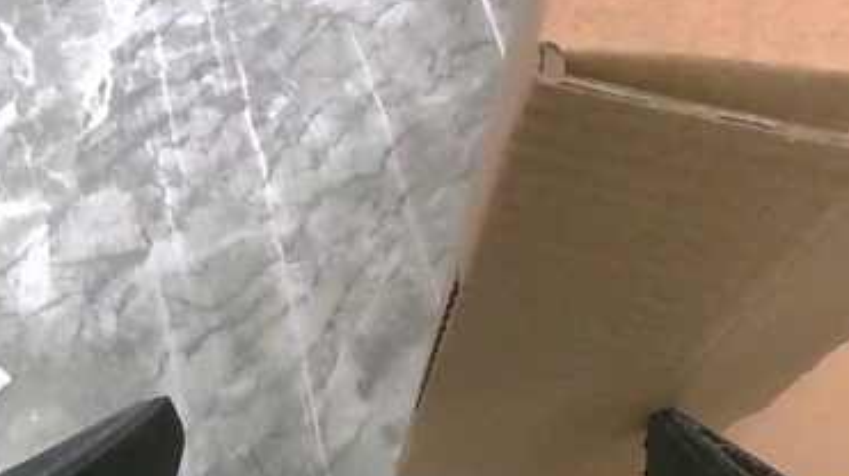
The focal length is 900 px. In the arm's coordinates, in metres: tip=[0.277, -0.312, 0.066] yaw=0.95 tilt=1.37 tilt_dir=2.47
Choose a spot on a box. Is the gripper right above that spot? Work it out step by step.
Box: pixel (754, 115)
Going straight down, the gripper lands at: (407, 427)
Offset right in the image ~ 0.014 m
Offset up in the image ~ 0.003 m
Image right, in the arm's axes = (cos(yaw), sin(yaw)) = (cos(0.95), sin(0.95)) = (0.582, 0.813)
Image up, in the arm's axes = (-sin(yaw), cos(yaw)) = (-0.813, 0.582)
Move = offset right * image right + offset up * image up = 0.014 * (0.582, 0.813) + 0.003 * (-0.813, 0.582) = (0.006, 0.013) m
Goal = tip + move = (0.277, -0.312) + (0.006, 0.013) = (0.283, -0.299) m
Length of the move = sqrt(0.006**2 + 0.013**2) = 0.014 m
Lined up (within 0.02 m)? 0.014 < 0.02, so yes
